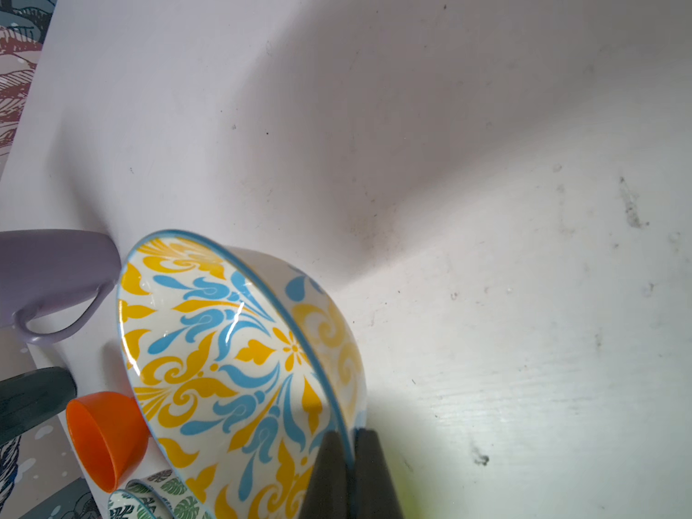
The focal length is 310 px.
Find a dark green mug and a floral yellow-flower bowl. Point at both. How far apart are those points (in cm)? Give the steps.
Dark green mug: at (6, 408), depth ≈ 43.4 cm
Floral yellow-flower bowl: at (242, 354), depth ≈ 14.8 cm
Offset in the image plane ≈ 45.2 cm
Depth offset = 43.4 - 14.8 = 28.6 cm
Total distance = √(offset in the image plane² + depth offset²) = √(45.2² + 28.6²) = 53.5 cm
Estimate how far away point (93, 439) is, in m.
0.39
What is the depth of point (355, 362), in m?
0.10
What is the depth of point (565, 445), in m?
0.16
